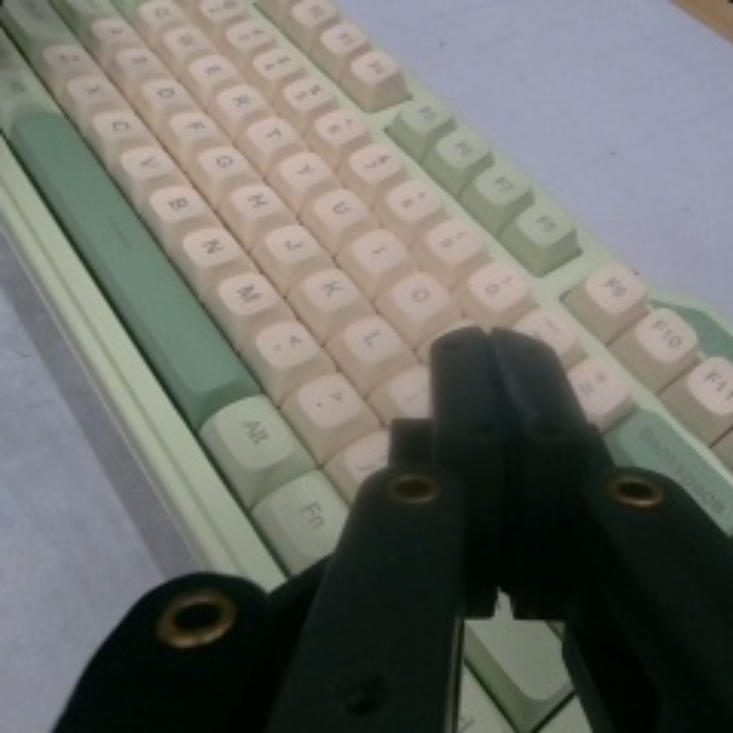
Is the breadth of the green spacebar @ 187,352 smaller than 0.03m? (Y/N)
Y
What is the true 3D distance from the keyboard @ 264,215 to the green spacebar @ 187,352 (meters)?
0.049m or so.
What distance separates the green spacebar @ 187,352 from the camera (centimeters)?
I'd say 15.7cm.
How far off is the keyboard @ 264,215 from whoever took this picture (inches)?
It's roughly 7.3in from the lens.
